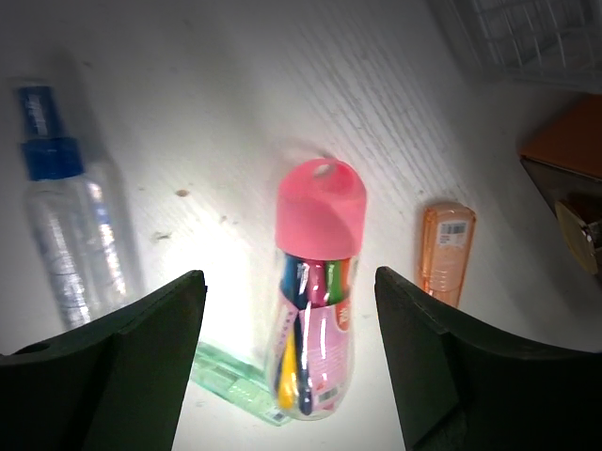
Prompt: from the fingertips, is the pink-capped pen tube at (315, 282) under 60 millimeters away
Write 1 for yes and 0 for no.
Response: 1

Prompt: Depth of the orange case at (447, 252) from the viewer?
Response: around 202 millimeters

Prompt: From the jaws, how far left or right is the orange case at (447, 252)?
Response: 84 millimeters to the right

